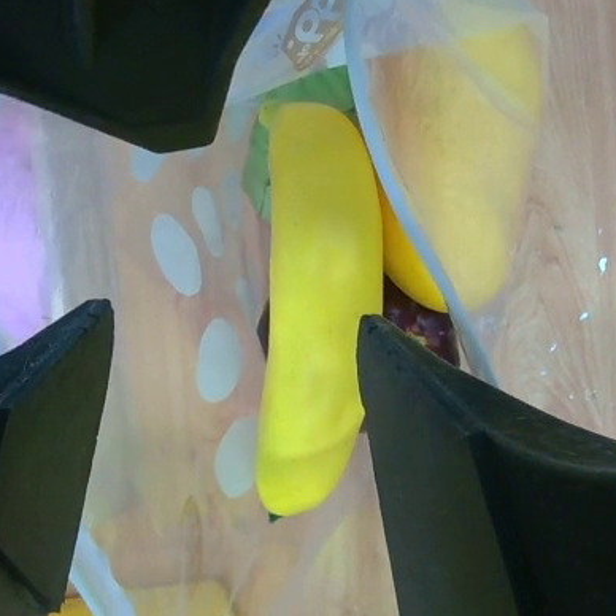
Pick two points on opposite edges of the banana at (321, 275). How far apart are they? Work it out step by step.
Real span ≈ 13.9 cm
Edges: (317, 504), (324, 106)
Apparent span = sqrt((324 - 317)^2 + (504 - 106)^2) = 398 px
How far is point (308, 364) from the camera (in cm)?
19.1
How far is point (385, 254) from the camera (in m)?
0.199
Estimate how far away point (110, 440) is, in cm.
42.7
